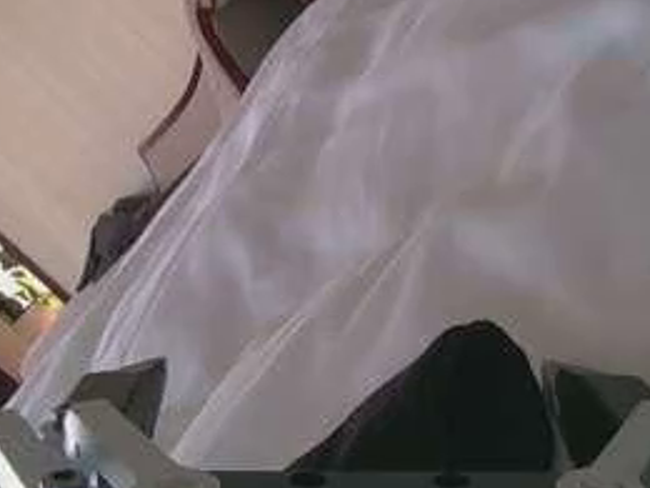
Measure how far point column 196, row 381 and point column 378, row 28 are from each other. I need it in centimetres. 38.2
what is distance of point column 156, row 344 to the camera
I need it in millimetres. 507
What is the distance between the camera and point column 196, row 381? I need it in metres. 0.438
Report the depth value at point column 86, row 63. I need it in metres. 4.079
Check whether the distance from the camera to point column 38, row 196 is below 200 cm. No.
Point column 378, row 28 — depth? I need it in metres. 0.732
